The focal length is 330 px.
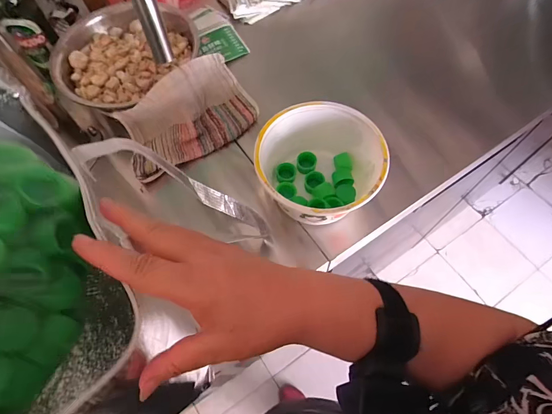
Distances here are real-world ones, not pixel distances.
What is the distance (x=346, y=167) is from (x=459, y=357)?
0.308 metres

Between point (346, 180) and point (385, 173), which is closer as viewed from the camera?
point (385, 173)

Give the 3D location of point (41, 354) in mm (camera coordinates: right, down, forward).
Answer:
(-168, 106, 236)

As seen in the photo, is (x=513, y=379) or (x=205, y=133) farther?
(x=205, y=133)

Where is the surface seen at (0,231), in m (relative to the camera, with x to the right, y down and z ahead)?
(-0.181, 0.016, 0.217)

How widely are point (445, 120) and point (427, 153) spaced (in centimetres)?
12.2

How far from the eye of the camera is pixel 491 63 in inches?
45.25

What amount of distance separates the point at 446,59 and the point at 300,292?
4.472 ft

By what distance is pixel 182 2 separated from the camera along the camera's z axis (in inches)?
30.11

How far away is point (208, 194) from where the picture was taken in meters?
0.467

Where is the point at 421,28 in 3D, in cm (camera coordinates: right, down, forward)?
(56.3, -69.2, 130.5)

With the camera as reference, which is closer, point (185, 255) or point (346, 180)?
point (185, 255)

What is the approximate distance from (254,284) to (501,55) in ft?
4.267

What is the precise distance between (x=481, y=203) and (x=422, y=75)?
79.6 centimetres

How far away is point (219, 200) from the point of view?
482 mm

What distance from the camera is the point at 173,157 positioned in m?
0.551

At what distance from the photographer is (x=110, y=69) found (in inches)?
22.73

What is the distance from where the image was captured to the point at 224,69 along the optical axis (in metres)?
0.596

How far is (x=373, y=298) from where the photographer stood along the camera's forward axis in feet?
0.880

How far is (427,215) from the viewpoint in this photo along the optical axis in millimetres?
1457

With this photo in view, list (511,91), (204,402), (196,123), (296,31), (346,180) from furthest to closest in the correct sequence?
(204,402) > (511,91) > (296,31) > (196,123) > (346,180)

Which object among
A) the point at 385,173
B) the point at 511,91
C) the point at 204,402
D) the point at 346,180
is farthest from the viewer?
the point at 204,402

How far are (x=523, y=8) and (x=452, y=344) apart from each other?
129.6 cm
